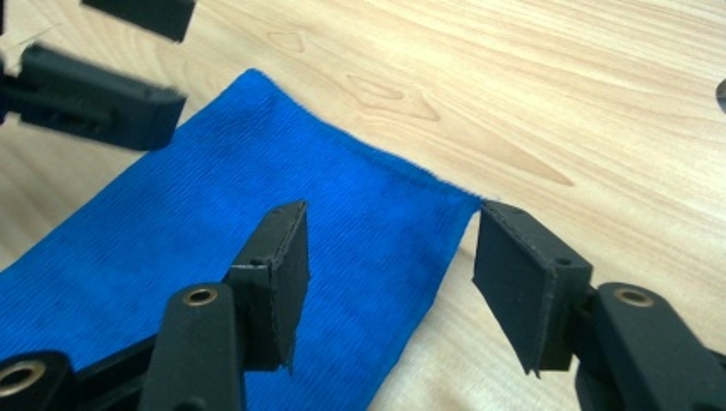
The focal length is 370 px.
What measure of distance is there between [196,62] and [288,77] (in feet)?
0.210

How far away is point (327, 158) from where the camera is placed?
0.181m

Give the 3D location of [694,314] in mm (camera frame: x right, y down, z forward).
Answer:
(127, 42, 142)

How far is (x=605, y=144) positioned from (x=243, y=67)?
0.206 meters

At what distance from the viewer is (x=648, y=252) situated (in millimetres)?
155

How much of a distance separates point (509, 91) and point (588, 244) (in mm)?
94

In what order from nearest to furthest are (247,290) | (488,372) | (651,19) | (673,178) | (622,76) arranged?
1. (247,290)
2. (488,372)
3. (673,178)
4. (622,76)
5. (651,19)

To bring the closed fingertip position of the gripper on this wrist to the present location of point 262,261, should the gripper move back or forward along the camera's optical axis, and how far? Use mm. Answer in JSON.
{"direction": "back", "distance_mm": 41}

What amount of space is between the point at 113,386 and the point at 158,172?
13.4 cm

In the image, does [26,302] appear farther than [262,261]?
Yes

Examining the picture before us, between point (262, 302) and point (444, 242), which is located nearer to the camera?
point (262, 302)

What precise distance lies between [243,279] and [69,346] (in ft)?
0.376

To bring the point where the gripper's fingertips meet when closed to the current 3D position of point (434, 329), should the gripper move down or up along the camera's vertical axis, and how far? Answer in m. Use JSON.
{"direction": "down", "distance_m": 0.042}

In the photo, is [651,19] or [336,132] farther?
[651,19]

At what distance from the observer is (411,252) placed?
154mm

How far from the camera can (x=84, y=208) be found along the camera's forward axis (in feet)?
0.560

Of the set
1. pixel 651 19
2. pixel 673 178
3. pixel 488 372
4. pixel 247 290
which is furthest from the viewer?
pixel 651 19

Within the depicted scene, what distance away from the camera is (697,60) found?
210mm

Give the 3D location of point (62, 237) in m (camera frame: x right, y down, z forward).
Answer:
(-0.134, 0.014, 0.165)

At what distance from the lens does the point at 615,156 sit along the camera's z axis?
18.0 cm

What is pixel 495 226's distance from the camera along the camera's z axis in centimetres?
8.4

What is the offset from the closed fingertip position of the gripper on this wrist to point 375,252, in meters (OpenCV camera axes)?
(-0.003, 0.013, 0.043)

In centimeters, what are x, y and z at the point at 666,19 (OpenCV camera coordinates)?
(18.9, -11.5, 23.0)

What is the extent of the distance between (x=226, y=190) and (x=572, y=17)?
235 mm

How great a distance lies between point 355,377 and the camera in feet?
0.441

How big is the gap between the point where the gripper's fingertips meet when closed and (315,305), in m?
0.053

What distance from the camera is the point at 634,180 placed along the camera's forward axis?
0.566ft
